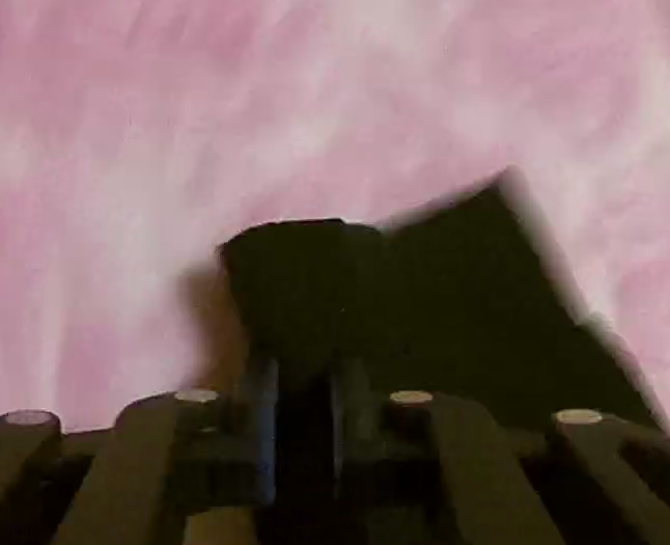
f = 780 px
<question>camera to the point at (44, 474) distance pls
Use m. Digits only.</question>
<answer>0.087</answer>
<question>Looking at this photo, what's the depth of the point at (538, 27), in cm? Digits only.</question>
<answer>27.1</answer>
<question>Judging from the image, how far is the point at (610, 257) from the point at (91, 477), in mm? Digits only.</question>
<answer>197</answer>
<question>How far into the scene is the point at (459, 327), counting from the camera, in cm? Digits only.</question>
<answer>19.6</answer>
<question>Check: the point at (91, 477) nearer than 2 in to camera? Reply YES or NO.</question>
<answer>NO.</answer>
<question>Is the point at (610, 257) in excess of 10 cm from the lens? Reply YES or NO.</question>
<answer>YES.</answer>
